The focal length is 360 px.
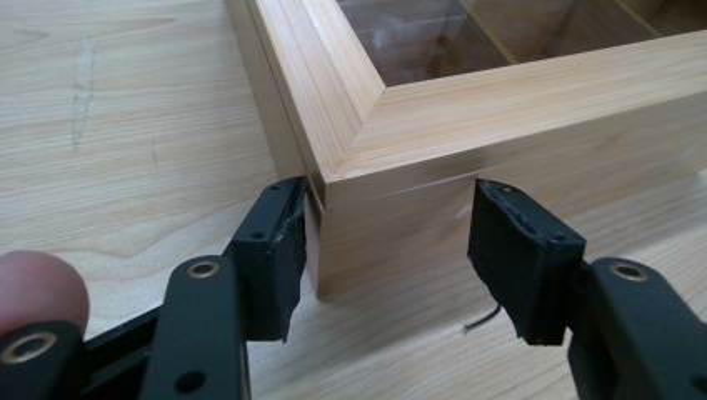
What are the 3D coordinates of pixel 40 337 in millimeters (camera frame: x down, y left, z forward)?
(21, 47, 54)

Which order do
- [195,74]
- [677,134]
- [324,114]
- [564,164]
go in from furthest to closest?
[195,74], [677,134], [564,164], [324,114]

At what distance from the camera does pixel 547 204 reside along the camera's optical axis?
15.3cm

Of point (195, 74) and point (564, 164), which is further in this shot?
point (195, 74)

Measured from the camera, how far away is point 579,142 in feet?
0.34

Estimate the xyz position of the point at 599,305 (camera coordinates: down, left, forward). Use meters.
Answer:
(0.018, -0.042, 0.061)

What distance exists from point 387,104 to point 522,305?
5.6cm

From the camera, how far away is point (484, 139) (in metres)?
0.09

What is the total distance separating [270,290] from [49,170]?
15.9cm

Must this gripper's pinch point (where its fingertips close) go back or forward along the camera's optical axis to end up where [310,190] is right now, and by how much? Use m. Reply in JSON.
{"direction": "back", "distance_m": 0.021}

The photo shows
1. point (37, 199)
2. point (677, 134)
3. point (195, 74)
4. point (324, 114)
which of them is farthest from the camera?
point (195, 74)

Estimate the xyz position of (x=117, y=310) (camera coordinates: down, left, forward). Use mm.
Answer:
(43, 92, 139)

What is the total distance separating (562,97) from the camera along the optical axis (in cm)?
9.7

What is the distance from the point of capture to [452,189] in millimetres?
98

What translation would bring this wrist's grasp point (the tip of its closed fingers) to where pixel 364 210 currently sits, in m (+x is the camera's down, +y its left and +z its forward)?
(-0.005, 0.007, -0.022)

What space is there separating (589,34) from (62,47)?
0.32 metres

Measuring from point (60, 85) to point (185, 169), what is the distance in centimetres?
9.2

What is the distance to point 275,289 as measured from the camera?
73 mm

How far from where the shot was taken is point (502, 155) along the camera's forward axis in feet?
0.30

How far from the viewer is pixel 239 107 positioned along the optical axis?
199mm

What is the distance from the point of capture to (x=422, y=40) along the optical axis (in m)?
0.22

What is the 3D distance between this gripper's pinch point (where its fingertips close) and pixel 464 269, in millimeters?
69

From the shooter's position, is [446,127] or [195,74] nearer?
[446,127]

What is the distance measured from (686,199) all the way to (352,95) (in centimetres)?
21.6

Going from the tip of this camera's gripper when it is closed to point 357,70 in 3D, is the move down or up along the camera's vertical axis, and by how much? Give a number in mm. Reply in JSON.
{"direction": "up", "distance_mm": 42}

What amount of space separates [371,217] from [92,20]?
0.791 ft

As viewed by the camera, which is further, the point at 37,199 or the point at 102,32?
the point at 102,32
